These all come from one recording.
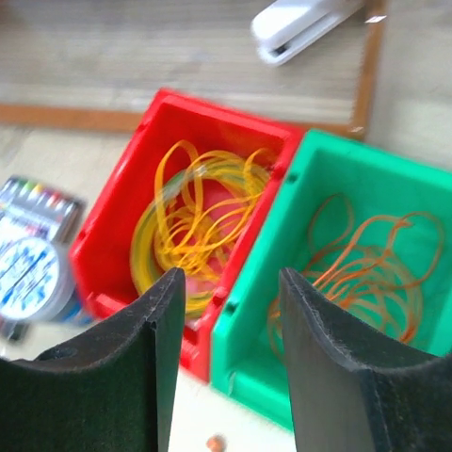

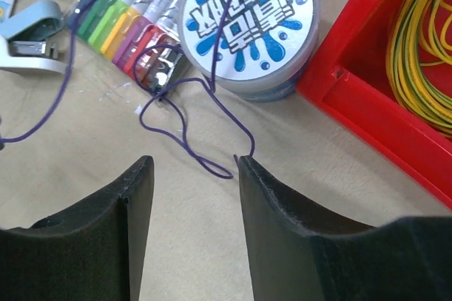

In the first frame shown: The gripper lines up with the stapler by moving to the right.
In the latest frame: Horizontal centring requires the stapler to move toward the right.
